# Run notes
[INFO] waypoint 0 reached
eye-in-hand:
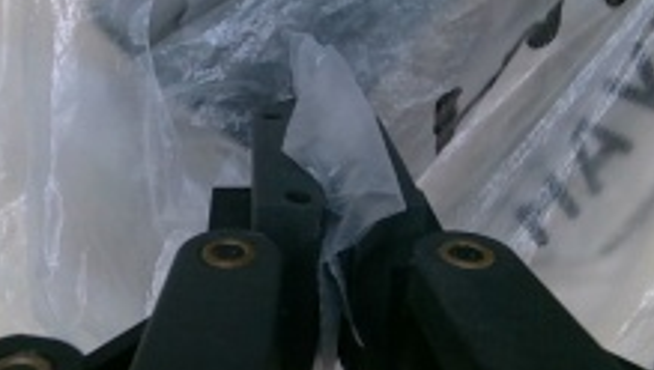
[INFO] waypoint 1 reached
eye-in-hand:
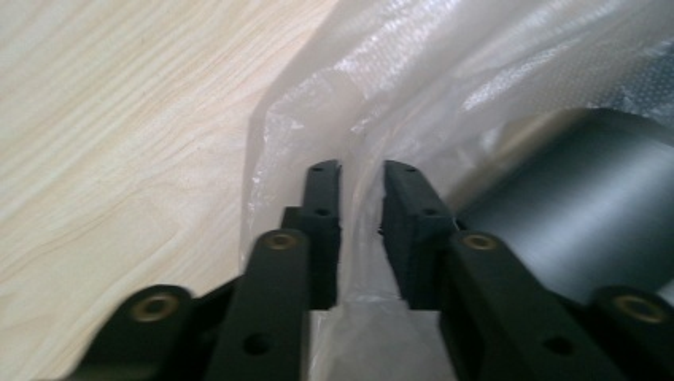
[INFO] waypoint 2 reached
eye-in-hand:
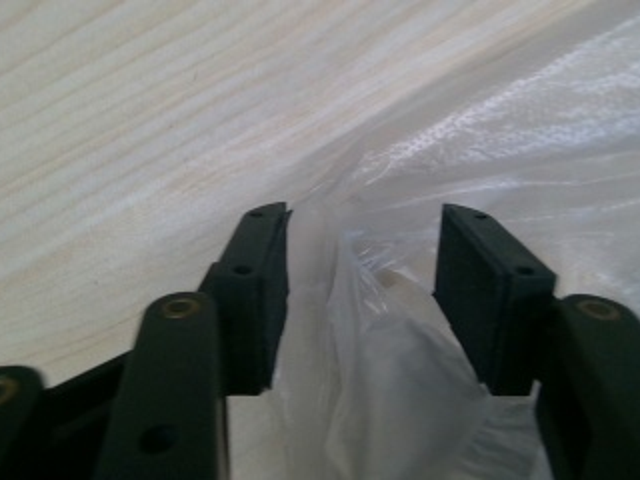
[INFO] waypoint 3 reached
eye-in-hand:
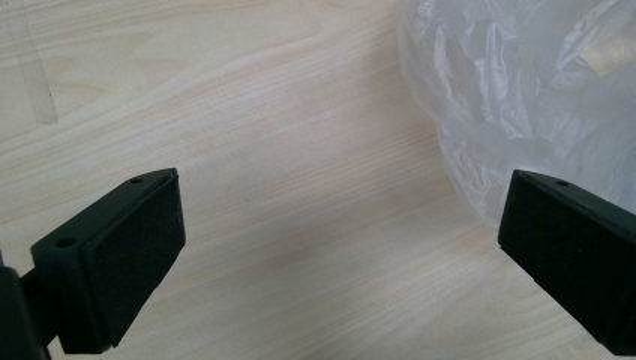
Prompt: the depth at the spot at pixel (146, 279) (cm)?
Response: 7.8 cm.

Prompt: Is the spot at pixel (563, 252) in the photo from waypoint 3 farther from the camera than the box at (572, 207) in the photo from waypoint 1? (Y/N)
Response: N.

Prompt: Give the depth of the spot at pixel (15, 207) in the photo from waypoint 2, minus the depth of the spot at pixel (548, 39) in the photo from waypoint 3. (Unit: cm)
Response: -3.9 cm.

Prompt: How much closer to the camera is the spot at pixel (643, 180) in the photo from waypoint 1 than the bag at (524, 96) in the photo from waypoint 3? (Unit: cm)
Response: 5.5 cm.

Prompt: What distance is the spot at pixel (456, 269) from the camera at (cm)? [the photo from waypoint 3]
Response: 15.4 cm.

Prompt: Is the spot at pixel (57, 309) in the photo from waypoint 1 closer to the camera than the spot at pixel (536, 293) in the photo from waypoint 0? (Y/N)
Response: N.

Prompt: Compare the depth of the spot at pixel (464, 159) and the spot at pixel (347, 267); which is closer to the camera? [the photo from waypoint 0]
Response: The spot at pixel (347, 267).

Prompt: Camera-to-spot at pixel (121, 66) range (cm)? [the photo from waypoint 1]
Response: 16.8 cm.

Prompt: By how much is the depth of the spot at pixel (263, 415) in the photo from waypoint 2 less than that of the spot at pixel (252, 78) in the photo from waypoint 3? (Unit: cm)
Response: 3.7 cm.

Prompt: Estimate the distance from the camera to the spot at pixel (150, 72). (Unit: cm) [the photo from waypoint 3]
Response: 16.1 cm.

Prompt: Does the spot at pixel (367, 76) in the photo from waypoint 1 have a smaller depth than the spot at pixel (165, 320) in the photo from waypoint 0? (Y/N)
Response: N.

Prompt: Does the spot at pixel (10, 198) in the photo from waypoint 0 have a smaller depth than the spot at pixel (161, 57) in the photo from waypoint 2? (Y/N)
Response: N.

